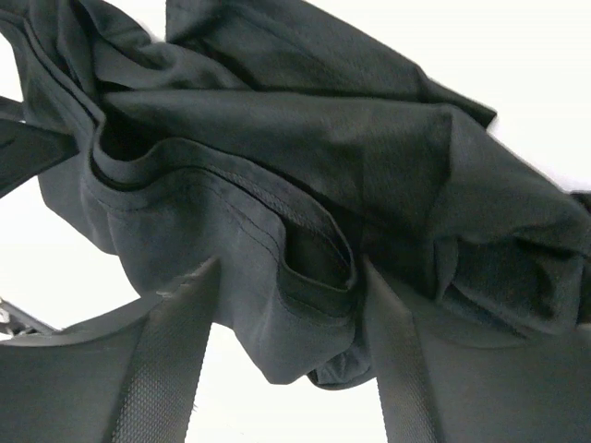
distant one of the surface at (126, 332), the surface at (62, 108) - The surface at (62, 108).
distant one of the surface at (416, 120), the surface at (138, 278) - The surface at (138, 278).
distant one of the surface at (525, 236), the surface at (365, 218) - The surface at (365, 218).
